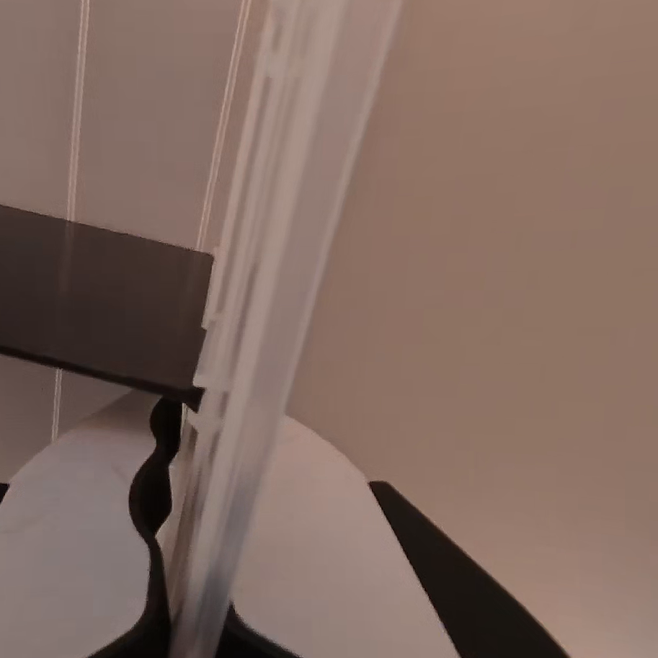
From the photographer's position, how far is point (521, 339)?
181mm

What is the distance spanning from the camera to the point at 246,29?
0.15 metres

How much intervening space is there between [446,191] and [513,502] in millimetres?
103

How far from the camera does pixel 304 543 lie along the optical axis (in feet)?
0.27

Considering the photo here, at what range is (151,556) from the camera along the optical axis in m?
0.07

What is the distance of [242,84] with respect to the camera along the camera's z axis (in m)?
0.15

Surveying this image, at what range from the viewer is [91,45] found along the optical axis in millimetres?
145

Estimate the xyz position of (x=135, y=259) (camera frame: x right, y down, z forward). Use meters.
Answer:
(-0.049, -0.017, 0.141)

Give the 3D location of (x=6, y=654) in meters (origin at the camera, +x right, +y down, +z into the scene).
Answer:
(-0.037, 0.038, 0.056)

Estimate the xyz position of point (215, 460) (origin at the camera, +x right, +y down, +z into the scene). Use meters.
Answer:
(-0.015, 0.018, 0.073)

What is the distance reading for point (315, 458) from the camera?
0.331ft

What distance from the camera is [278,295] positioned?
0.205 ft

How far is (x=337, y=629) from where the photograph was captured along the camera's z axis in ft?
0.23
